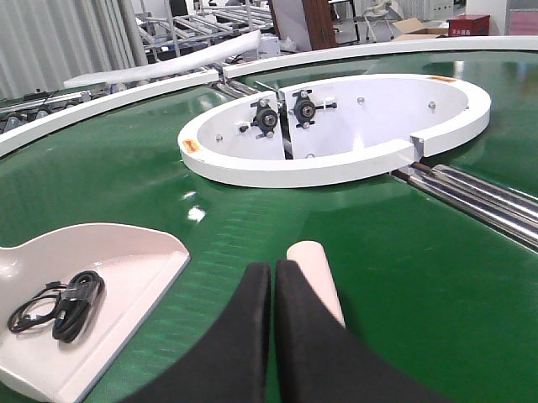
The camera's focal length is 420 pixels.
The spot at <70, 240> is 4.4 cm above the table.
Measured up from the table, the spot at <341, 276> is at 0.0 cm.
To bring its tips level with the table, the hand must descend 21.9 cm.
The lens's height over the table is 29.8 cm.
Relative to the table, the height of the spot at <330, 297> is 5.5 cm.
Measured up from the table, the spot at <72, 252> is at 2.8 cm.
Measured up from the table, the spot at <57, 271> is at 1.6 cm.
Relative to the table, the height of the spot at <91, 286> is 2.4 cm.
